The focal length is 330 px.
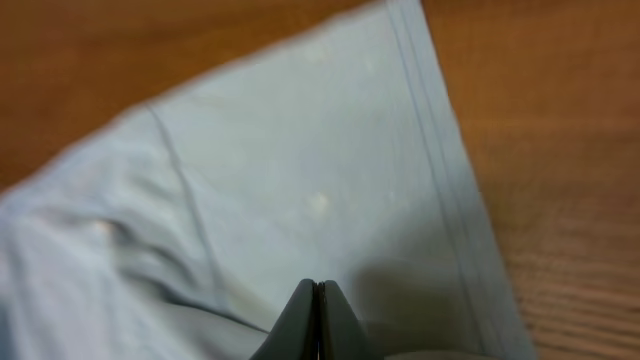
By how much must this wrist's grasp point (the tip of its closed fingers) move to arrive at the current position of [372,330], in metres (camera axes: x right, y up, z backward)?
(0.022, -0.026, -0.034)

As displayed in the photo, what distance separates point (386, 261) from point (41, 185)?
27.5 cm

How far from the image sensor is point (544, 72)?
0.439 ft

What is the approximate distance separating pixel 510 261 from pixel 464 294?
0.81 inches

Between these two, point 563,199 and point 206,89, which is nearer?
point 563,199

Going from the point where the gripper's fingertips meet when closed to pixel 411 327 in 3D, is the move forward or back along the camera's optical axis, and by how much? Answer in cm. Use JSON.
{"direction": "forward", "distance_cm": 2.9}

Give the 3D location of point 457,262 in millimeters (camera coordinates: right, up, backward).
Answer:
(54, -32, -125)

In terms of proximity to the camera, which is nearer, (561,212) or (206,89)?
(561,212)

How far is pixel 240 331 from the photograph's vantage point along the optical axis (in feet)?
0.482

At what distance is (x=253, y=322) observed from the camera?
0.482 ft

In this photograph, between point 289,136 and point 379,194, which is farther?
point 289,136

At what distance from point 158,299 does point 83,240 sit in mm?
84

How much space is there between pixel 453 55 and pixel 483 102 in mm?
29

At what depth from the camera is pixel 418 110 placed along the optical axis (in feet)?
0.494

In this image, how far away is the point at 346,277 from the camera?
0.140 meters

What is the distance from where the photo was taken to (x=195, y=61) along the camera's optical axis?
227mm

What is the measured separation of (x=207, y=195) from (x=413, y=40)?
0.454 feet

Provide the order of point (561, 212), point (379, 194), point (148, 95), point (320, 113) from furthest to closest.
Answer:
point (148, 95) > point (320, 113) > point (379, 194) > point (561, 212)

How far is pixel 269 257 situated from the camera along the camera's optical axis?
6.15 inches

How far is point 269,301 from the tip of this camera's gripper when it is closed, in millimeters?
61

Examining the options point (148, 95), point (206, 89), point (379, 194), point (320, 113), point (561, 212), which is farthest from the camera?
point (148, 95)

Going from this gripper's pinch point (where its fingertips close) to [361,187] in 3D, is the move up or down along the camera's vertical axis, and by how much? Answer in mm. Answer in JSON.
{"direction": "up", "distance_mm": 31}

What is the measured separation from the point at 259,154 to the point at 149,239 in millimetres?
83

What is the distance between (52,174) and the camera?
0.254 metres

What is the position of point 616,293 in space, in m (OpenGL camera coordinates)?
(0.096, -0.037, -0.104)

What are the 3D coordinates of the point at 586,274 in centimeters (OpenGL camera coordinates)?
(9.0, -3.2, -10.8)

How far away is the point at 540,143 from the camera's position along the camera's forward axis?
0.126m
